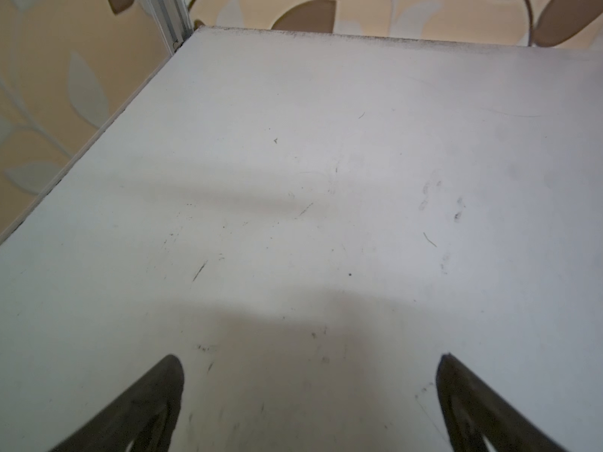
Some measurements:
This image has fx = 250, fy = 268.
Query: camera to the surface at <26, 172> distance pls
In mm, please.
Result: Depth: 254 mm.
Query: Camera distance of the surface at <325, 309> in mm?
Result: That's 149 mm.
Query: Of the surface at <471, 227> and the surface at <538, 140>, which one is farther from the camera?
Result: The more distant is the surface at <538, 140>.
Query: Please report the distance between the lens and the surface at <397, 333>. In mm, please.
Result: Around 140 mm.
